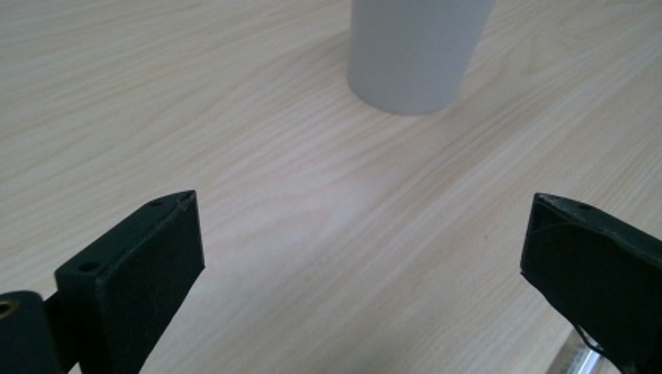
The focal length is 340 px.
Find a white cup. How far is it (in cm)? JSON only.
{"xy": [414, 50], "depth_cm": 19.5}
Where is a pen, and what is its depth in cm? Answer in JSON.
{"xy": [584, 359], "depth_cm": 14.4}
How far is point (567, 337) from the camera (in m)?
0.150
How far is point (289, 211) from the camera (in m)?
0.185
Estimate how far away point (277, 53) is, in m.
0.269
